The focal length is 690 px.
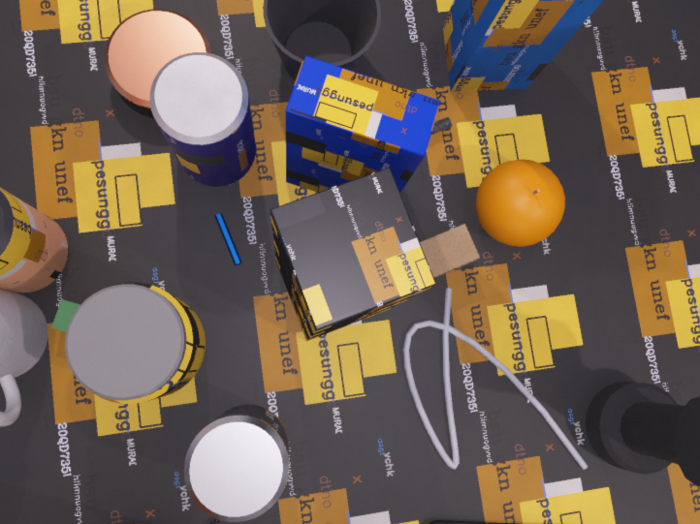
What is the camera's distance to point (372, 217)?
1.270 feet

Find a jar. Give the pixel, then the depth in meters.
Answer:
(134, 343), 0.463 meters

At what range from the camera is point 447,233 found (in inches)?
22.10

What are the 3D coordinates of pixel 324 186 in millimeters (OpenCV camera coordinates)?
(-21, -62, 565)

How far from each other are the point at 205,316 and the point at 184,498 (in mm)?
144

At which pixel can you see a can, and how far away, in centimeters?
[14, 241], 45.5 centimeters

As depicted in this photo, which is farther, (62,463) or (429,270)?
(62,463)

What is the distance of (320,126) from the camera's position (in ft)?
1.411

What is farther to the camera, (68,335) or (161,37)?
(161,37)

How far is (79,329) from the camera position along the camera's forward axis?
461 millimetres

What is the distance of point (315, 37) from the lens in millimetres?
607

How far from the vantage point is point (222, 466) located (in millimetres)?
436

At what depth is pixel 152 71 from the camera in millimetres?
558

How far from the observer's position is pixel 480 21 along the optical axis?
1.689 feet

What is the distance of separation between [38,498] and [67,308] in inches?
5.85

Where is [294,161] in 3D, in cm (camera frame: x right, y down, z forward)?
(-4.2, -7.6, 52.1)

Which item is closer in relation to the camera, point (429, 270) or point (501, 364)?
point (429, 270)

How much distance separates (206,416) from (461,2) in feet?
1.290

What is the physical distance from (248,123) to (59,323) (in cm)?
21.3
